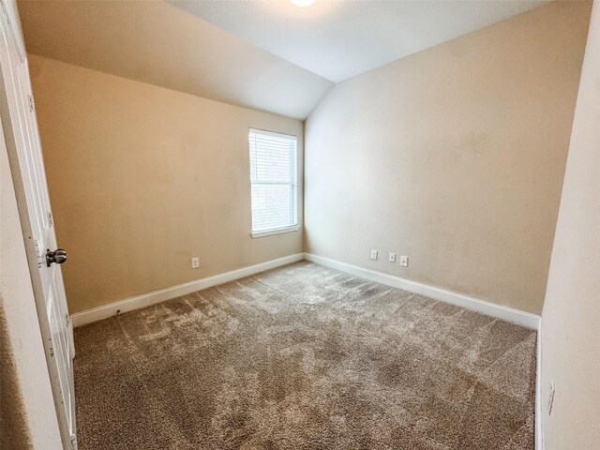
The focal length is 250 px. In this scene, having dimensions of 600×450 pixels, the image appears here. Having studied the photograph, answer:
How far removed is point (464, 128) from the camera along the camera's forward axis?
7.68 ft

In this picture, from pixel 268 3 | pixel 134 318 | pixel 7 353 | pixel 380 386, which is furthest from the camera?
pixel 134 318

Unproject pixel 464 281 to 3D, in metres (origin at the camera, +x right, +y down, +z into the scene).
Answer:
(1.65, 0.57, 2.49)

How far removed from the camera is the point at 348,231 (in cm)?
343

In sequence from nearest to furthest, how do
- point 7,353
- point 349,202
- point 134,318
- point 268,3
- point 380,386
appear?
point 7,353
point 380,386
point 268,3
point 134,318
point 349,202

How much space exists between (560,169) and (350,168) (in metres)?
1.95

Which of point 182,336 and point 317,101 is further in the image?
point 317,101

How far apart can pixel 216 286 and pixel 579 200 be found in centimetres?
314

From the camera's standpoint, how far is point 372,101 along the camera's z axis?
296 centimetres

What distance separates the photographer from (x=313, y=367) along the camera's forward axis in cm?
169

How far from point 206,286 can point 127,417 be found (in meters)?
1.72

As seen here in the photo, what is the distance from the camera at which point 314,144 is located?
3.71m

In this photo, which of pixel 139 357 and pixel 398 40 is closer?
pixel 139 357

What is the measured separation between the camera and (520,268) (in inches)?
85.1

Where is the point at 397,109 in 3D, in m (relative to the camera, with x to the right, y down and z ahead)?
(1.09, -1.29, 2.76)

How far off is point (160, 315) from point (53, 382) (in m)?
1.72

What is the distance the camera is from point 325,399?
56.6 inches

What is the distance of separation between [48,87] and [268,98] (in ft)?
6.67

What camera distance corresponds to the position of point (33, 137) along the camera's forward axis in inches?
54.2

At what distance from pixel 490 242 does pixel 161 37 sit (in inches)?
134

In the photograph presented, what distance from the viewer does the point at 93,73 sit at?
212 cm

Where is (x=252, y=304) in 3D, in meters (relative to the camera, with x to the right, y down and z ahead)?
(-0.50, 0.83, 2.60)

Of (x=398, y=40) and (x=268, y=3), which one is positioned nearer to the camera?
(x=268, y=3)
